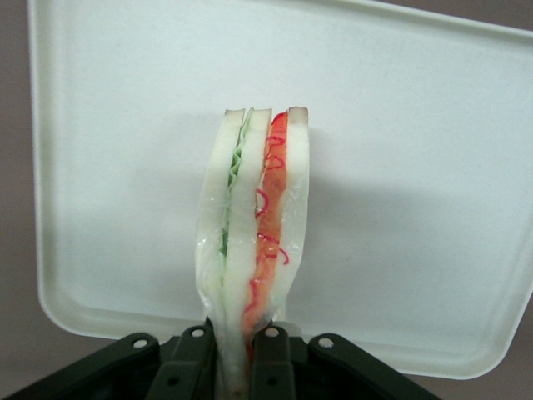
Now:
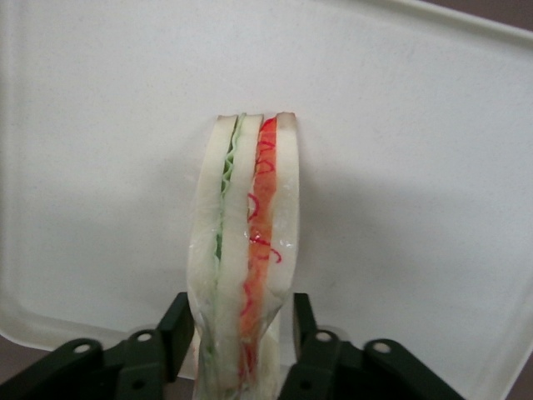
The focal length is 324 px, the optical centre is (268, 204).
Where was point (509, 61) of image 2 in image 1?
[483, 51]
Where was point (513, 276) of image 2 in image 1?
[505, 236]
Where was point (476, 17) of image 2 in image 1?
[453, 17]
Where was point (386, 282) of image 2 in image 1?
[395, 252]
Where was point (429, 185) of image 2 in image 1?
[425, 162]
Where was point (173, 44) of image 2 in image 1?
[197, 59]
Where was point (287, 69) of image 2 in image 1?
[296, 72]
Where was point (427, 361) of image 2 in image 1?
[437, 320]
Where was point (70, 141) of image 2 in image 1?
[112, 149]
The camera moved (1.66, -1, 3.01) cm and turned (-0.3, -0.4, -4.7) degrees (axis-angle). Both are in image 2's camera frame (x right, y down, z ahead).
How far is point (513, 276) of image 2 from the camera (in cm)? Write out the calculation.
In image 1: (505, 236)
Lens distortion: small
Without the rotation = (505, 236) rotated by (0.3, 0.4, 4.7) degrees = (505, 254)
Parallax in y = 254 − 276 = -22 px
Pixels from centre = 254 − 204 = 50 px
Depth = (focal length × move down − pixels from centre × move ahead) ÷ parallax = (324 × (-1) − 50 × 3.01) ÷ (-22) = (-324 − 150.5) ÷ (-22) = -474.5 ÷ (-22) = 21.6 cm
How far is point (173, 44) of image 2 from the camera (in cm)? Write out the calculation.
In image 1: (197, 59)
Lens distortion: small
Without the rotation = (197, 59) rotated by (0.3, 0.4, 4.7) degrees = (211, 52)
Parallax in x = 211 − 173 = 38 px
Pixels from centre = 211 − 268 = -57 px
Depth = (focal length × move right − pixels from centre × move ahead) ÷ parallax = (324 × 1.66 − (-57) × 3.01) ÷ 38 = (537.84 − (-171.57)) ÷ 38 = 709.41 ÷ 38 = 18.7 cm
